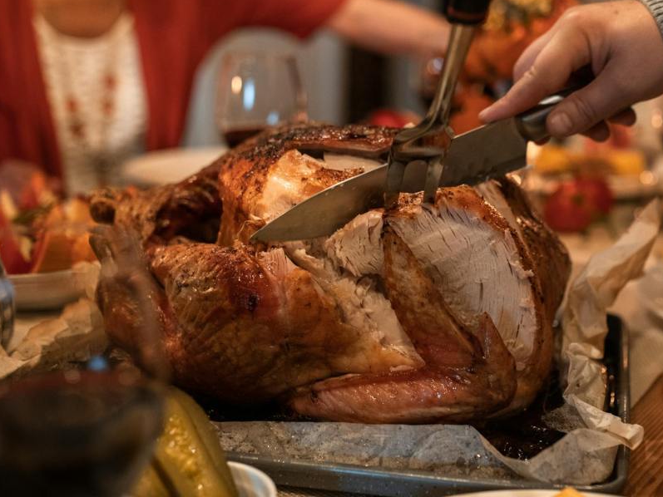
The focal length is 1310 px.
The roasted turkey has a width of 22 cm.
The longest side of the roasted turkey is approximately 36 cm.
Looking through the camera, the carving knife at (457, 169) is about 103 cm away.
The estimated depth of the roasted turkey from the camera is 102 cm.
